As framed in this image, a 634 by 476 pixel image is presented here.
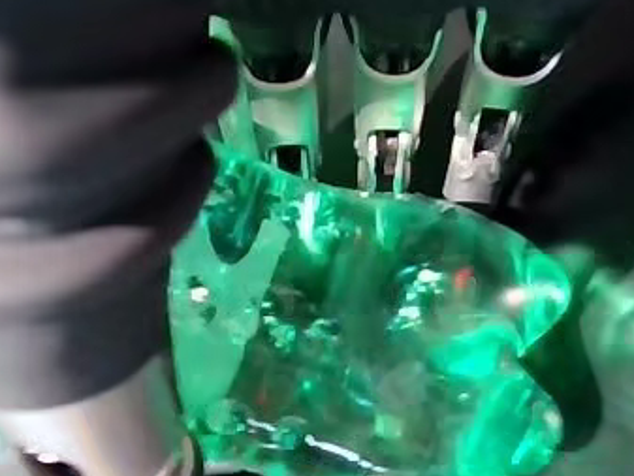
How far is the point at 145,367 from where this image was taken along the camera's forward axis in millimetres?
74

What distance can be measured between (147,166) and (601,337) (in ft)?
0.339

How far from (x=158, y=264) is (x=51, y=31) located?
26mm

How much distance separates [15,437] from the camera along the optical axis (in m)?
0.076

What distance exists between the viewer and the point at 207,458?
108mm

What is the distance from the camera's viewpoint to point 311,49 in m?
0.115

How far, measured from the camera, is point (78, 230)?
56 mm

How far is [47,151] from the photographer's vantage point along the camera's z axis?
1.91 inches

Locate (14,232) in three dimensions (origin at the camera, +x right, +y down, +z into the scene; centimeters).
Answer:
(-2.8, 0.0, 5.4)

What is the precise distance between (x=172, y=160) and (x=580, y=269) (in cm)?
10.0

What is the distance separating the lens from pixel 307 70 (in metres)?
0.120

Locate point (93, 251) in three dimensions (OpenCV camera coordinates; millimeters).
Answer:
(-22, 1, 57)

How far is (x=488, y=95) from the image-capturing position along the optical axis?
0.389ft

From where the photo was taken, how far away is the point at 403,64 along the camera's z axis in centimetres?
12.0

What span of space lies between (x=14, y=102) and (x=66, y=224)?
1.2cm

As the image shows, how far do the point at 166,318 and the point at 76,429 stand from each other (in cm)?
1.9

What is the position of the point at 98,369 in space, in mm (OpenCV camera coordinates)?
(-26, 16, 69)
